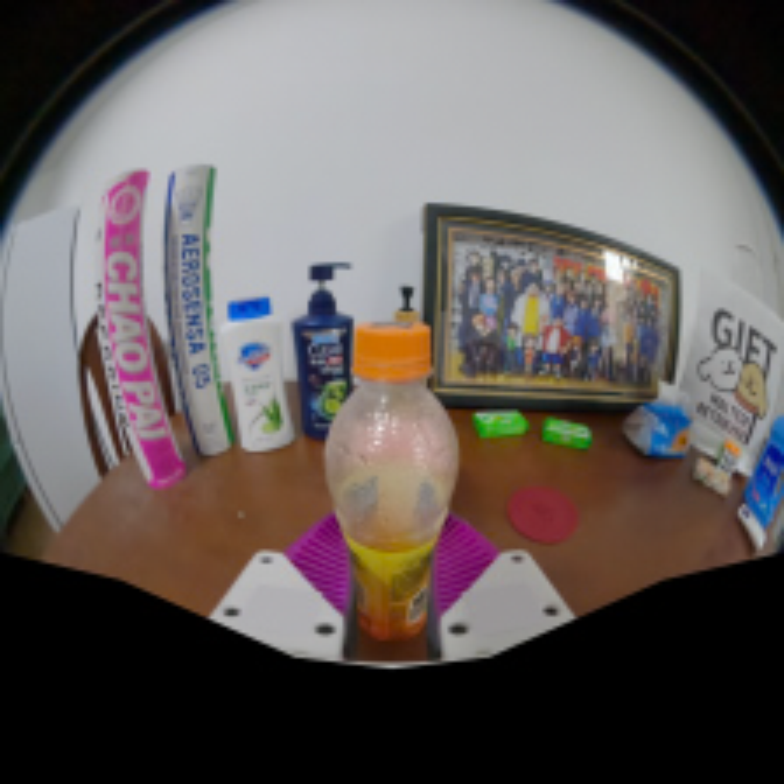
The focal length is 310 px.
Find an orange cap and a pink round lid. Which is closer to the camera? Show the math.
Orange cap: at (393, 348), depth ~ 8.7 cm
Pink round lid: at (544, 512), depth ~ 29.7 cm
Depths: 8.7 < 29.7
Answer: orange cap
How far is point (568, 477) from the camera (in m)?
0.352
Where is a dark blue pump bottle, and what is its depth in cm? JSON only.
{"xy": [323, 351], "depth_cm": 38.2}
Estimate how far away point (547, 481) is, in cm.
34.9
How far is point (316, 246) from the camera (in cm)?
52.7
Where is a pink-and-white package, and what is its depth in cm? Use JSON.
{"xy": [141, 323], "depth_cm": 24.4}
